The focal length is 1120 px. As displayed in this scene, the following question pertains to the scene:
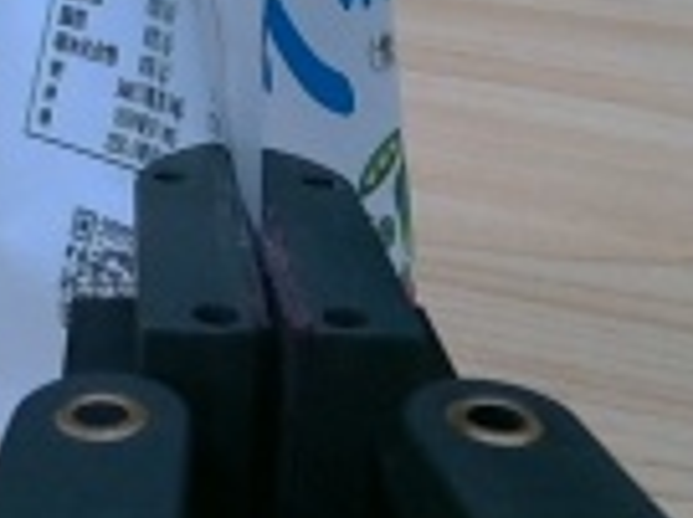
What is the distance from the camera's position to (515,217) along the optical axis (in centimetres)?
26.4

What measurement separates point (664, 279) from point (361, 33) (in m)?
0.137

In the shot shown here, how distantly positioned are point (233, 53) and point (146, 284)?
0.029 m

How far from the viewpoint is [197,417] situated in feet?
0.260

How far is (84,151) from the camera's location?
5.35 inches

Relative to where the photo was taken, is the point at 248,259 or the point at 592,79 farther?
the point at 592,79

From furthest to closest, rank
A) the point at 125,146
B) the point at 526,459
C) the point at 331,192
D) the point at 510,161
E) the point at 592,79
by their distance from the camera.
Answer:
the point at 592,79 > the point at 510,161 > the point at 125,146 > the point at 331,192 > the point at 526,459

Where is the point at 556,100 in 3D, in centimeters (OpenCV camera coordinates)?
(5.3, -4.2, 30.2)

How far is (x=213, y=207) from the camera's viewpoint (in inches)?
3.81

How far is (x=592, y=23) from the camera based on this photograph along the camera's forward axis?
1.100 ft

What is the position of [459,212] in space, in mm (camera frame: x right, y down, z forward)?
(25, -11, 265)

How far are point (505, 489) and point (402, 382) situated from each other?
0.013 m

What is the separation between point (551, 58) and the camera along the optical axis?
1.049ft

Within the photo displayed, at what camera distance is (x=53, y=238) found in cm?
14.3

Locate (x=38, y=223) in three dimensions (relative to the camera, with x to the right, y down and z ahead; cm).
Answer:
(-4.1, -0.5, 14.4)

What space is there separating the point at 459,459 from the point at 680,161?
22.3 cm

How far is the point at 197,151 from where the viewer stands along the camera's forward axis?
117 mm

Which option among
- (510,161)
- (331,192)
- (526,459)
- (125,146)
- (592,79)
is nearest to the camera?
(526,459)

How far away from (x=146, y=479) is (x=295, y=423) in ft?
0.052

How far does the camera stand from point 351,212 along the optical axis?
0.098 metres

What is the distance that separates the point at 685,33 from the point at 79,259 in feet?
0.773

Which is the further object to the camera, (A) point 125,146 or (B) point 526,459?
(A) point 125,146
